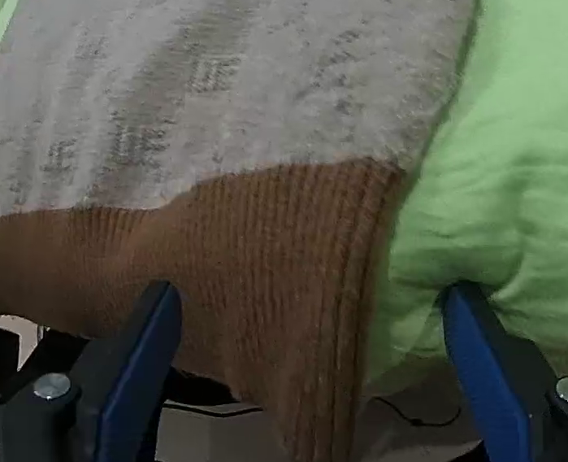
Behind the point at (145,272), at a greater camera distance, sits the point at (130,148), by 0.036 metres.
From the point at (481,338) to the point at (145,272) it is 0.124 metres.
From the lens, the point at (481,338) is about 0.093 metres away.
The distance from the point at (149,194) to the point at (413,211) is 0.121 metres.
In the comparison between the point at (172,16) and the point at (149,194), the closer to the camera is the point at (149,194).
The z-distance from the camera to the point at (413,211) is 0.111 metres.
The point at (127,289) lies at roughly 0.188 metres from the camera.
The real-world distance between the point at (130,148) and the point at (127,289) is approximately 0.065 metres.
